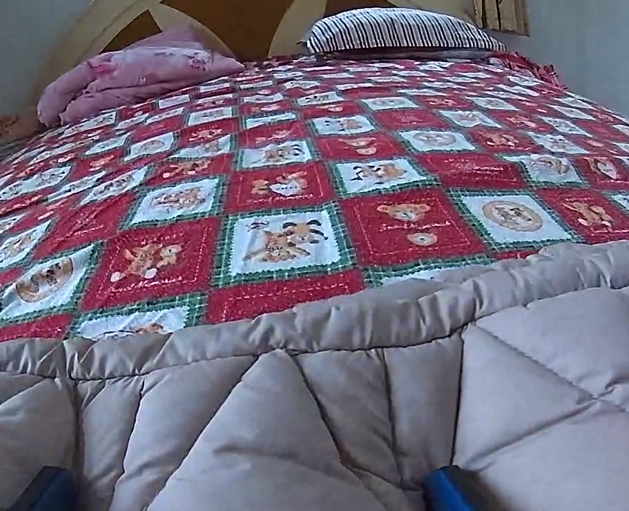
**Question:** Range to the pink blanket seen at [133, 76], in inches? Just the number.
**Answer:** 42.2

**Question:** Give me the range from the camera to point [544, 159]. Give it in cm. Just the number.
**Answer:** 42.5

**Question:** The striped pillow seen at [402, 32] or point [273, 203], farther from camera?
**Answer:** striped pillow seen at [402, 32]

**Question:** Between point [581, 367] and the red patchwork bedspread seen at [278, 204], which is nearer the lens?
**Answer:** point [581, 367]

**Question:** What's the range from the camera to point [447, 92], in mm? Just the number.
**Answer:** 764

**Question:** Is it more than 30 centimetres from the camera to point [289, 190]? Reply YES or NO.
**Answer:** YES

